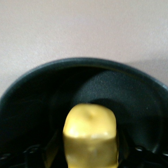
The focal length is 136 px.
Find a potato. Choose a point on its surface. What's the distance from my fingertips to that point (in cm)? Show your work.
Where the fingertips would meet: at (90, 133), depth ≈ 16.4 cm
Potato: at (90, 134), depth ≈ 12.7 cm
Ahead = object depth - fingertip depth = 12.7 - 16.4 = -3.7 cm
Right of the fingertips ≈ 0.3 cm
Down from the fingertips ≈ -1.2 cm
Distance = sqrt(ahead^2 + right^2 + down^2) = sqrt((-3.7)^2 + 0.3^2 + (-1.2)^2) = 3.9 cm
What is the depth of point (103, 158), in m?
0.128
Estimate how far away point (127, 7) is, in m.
0.152
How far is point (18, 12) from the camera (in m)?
0.172
